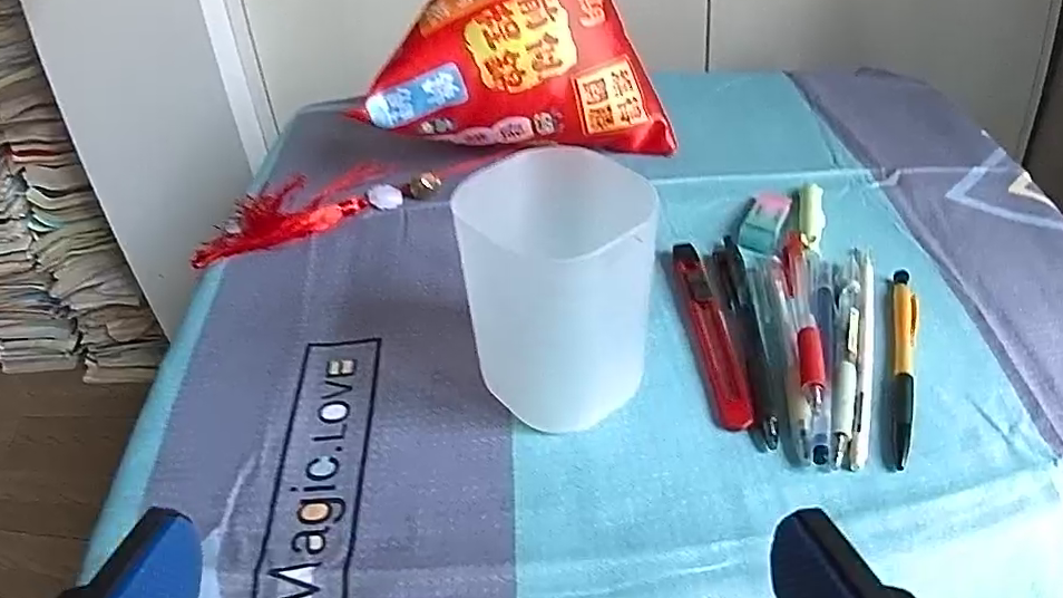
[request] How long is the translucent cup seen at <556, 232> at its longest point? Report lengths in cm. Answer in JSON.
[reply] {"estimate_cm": 11.7}
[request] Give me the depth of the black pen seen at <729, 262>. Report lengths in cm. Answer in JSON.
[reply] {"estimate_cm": 34.6}
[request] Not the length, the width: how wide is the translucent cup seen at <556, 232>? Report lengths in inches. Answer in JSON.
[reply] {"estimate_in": 2.8}
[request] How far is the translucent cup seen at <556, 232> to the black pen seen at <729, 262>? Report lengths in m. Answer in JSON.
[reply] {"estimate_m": 0.115}
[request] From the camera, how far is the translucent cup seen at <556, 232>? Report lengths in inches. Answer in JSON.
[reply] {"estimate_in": 11.2}
